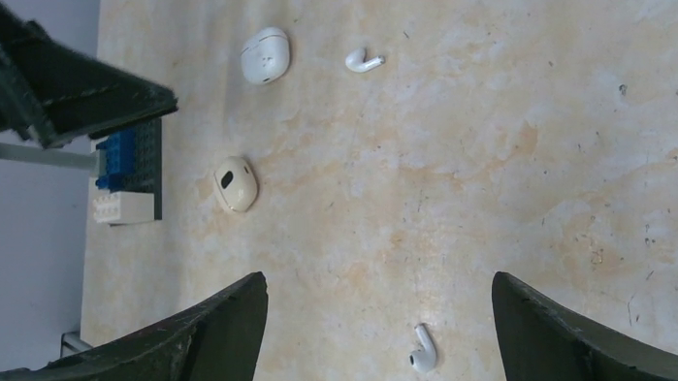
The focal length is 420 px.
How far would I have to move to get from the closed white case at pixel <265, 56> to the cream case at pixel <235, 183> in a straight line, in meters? 0.118
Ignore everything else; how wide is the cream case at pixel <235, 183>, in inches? 1.6
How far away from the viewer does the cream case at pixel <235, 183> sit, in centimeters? 39.0
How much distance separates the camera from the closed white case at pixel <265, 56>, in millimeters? 371
